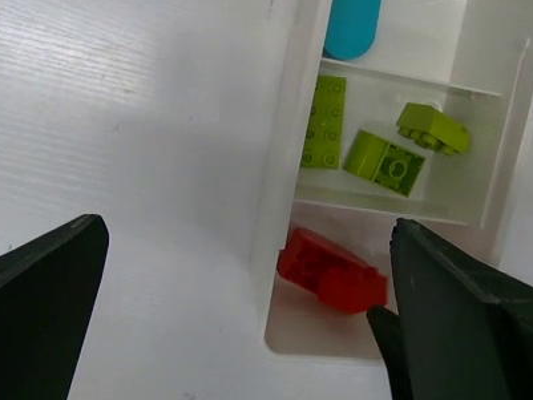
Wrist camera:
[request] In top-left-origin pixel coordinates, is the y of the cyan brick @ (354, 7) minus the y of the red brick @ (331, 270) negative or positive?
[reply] negative
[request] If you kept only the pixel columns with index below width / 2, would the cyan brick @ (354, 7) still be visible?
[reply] no
